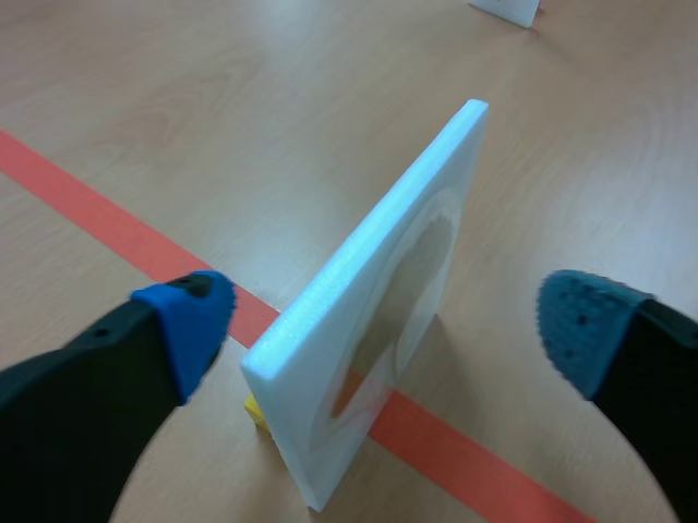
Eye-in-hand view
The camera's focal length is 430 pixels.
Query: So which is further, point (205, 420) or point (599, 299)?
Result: point (205, 420)
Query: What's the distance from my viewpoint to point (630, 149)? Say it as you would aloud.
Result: nine inches
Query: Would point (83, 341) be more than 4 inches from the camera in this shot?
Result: nope
